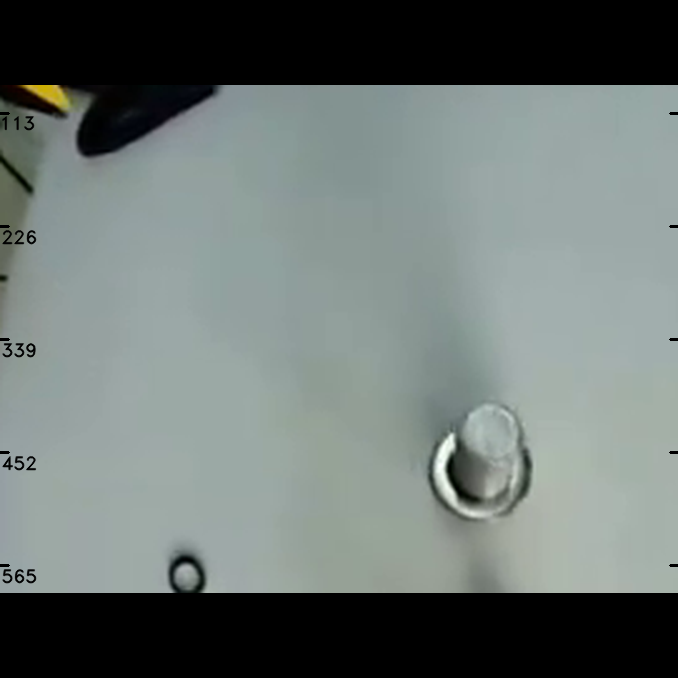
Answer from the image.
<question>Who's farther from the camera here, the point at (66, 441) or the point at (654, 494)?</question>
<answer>The point at (66, 441) is the more distant one.</answer>
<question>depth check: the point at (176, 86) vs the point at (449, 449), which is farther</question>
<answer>That would be the point at (176, 86).</answer>
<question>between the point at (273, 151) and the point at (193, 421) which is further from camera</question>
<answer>That would be the point at (273, 151).</answer>
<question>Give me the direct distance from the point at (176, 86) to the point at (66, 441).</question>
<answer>The distance is about 22.8 centimetres.</answer>
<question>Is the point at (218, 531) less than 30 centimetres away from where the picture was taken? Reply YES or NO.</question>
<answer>YES</answer>
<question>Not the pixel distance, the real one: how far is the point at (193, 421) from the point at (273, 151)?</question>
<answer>It's about 15.7 centimetres.</answer>
